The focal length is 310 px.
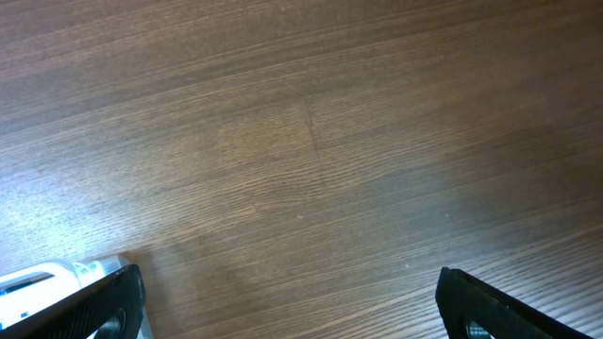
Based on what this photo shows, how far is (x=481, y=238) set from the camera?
1.049 feet

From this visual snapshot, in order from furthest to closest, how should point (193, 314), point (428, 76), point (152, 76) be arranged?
point (428, 76), point (152, 76), point (193, 314)

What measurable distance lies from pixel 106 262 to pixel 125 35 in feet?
0.743

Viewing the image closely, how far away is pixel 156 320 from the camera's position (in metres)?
0.283

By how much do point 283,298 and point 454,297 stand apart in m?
0.235

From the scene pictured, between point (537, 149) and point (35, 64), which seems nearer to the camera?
point (35, 64)

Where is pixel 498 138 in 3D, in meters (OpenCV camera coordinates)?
(0.216, -0.034, 0.335)

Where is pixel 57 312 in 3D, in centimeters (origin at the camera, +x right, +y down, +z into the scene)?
(-5.0, 2.9, 6.2)

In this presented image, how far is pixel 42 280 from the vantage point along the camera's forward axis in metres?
0.247

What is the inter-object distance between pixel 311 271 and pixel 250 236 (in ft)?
0.227

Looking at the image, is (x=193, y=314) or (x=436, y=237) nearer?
(x=193, y=314)

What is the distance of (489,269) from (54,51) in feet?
1.633

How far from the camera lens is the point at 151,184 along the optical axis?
11.71 inches

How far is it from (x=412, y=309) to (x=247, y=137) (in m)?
0.239

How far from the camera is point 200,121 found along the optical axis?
0.309 meters

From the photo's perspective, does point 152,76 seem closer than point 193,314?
No

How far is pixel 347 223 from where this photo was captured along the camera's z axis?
30.9 centimetres

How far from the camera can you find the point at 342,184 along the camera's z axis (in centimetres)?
31.4

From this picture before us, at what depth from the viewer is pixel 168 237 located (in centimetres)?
29.3

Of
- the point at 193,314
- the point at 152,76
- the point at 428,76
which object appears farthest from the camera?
the point at 428,76

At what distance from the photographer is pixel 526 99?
34.3cm

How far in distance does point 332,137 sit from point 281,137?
5.3 centimetres

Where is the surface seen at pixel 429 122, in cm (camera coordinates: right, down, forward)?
(13.8, -5.1, 33.0)
